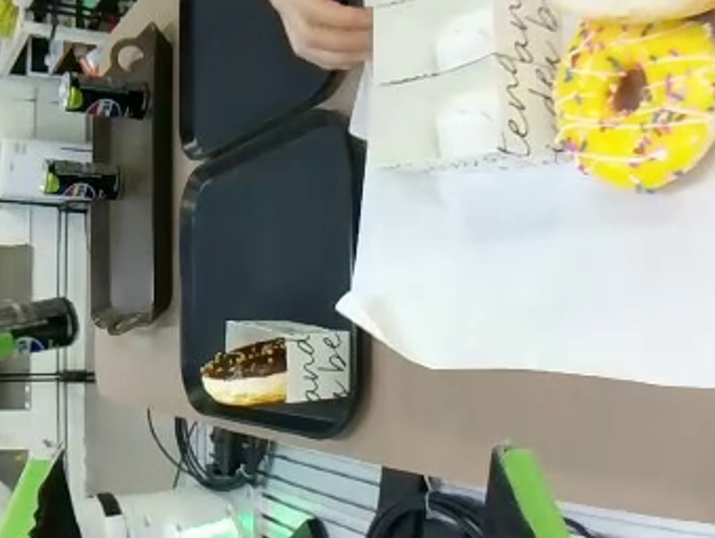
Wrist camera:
Pixel 104,171 has a depth from the camera of 103.5cm.
Looking through the camera, pixel 136,454 is about 378.0cm away.
Along the optical axis, pixel 549,484 is offset behind pixel 606,53 by 7.0cm.
Of the two, pixel 460,129 and pixel 304,140, the farther is pixel 304,140.
The photo places pixel 114,311 at a depth of 107.6cm.
Straight-line distance, pixel 104,171 to pixel 304,140: 49.6cm.
